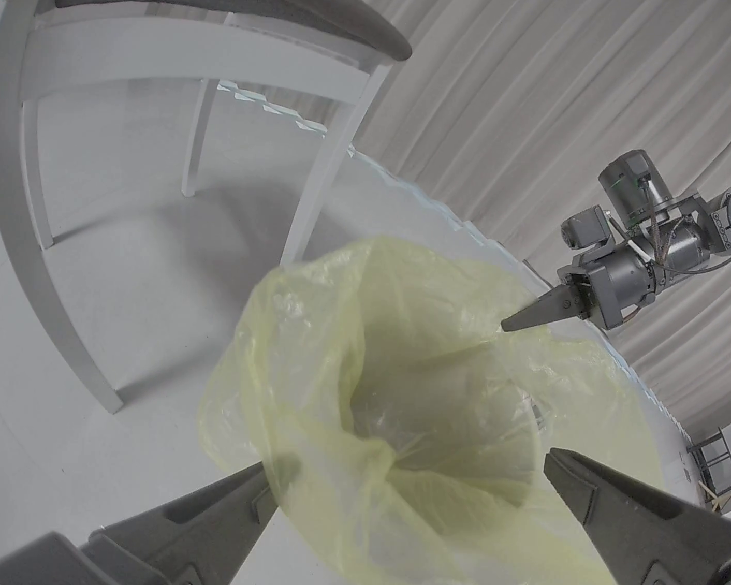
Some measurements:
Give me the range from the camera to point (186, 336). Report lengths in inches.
approx. 15.2 in

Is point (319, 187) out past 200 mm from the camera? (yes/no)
yes

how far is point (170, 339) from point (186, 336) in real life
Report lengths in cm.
approx. 2.6 cm

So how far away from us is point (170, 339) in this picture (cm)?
approx. 37.1 cm

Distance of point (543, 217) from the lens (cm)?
approx. 115.9 cm

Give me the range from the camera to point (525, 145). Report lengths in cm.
approx. 103.1 cm

